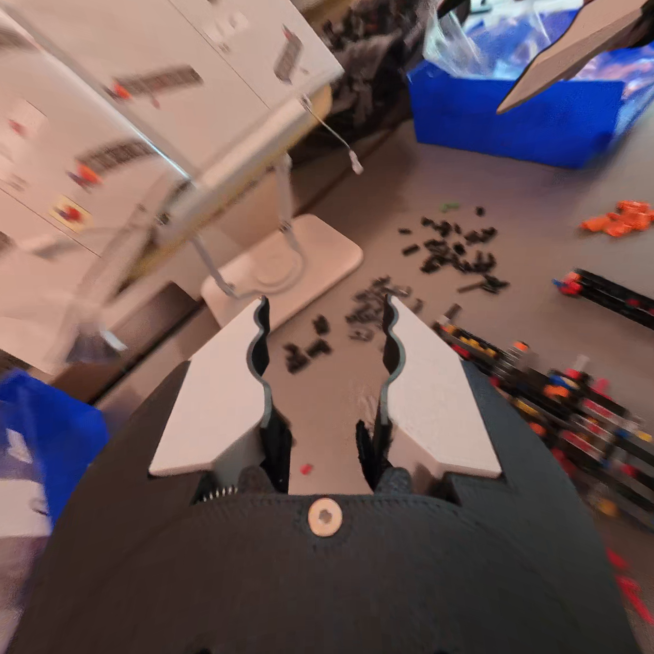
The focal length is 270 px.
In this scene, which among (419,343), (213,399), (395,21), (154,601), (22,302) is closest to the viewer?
(154,601)

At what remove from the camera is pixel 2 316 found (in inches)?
8.90

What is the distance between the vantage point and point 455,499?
0.183 feet

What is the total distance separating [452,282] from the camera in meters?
0.33

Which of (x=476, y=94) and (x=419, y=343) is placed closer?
(x=419, y=343)

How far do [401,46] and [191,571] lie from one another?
0.69m

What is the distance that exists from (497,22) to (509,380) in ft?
1.34

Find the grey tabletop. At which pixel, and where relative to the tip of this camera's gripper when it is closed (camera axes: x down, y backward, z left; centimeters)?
(495, 184), offset (-19.4, -25.1, -24.7)

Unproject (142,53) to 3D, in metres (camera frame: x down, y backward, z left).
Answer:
(-0.233, -0.234, 0.157)

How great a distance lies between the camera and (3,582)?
20.1 centimetres

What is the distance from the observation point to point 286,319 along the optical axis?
36.7 cm

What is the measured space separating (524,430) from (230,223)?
0.56m

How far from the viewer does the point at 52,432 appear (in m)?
0.26

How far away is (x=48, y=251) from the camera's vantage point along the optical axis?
204 mm

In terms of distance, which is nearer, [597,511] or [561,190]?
[597,511]

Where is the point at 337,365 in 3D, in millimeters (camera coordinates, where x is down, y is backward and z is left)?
(44, -313, -11)

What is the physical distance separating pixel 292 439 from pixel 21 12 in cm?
40.9

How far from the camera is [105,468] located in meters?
0.06
